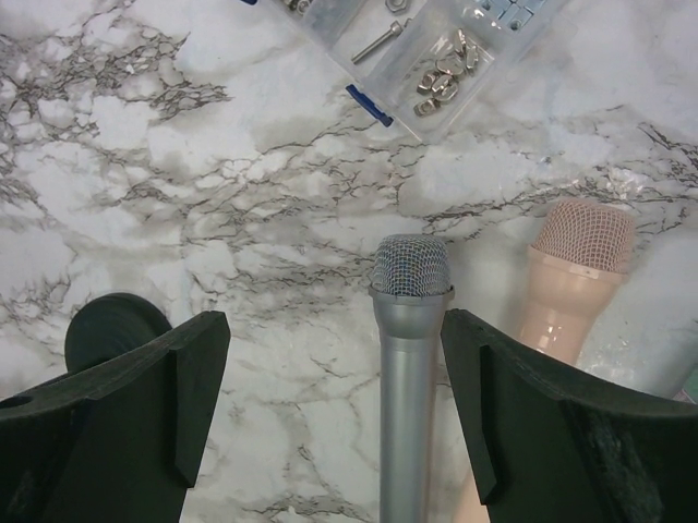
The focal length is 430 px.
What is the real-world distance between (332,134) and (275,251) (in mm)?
89

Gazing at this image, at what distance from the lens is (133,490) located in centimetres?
8.5

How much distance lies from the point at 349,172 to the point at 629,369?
0.673 feet

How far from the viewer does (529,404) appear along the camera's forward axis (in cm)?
7.8

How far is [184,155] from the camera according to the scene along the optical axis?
0.317m

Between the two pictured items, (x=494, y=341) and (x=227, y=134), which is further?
(x=227, y=134)

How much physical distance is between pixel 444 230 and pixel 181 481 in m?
0.203

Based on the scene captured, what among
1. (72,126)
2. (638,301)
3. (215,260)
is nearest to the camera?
(638,301)

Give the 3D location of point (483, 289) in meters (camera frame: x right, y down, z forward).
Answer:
(0.081, 0.016, 0.264)

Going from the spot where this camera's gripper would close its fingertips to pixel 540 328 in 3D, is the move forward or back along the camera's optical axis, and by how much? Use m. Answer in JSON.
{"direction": "forward", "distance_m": 0.072}

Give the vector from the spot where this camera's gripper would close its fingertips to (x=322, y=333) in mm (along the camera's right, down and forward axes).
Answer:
(-15, 29, 151)

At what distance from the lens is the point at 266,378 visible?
1.044 ft

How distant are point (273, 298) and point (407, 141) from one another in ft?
0.467

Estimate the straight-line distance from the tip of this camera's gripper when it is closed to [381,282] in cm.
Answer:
9.3

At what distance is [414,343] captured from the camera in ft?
0.790

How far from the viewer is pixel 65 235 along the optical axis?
0.362 metres

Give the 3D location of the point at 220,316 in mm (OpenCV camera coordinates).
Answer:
(-43, 17, 141)

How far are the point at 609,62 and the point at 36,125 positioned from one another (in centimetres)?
42.6

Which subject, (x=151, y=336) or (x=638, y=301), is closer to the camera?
(x=638, y=301)

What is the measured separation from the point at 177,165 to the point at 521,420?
12.09 inches

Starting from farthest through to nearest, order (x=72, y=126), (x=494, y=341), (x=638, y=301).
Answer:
1. (x=72, y=126)
2. (x=638, y=301)
3. (x=494, y=341)

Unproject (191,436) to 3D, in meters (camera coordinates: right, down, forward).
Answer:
(-0.043, 0.046, 0.114)

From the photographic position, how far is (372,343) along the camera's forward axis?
290 millimetres

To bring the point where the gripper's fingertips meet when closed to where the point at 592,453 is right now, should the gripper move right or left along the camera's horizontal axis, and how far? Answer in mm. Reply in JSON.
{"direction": "right", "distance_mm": 39}

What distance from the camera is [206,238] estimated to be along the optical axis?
1.048 feet

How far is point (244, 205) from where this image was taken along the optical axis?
0.307m

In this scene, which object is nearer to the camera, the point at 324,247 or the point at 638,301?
the point at 638,301
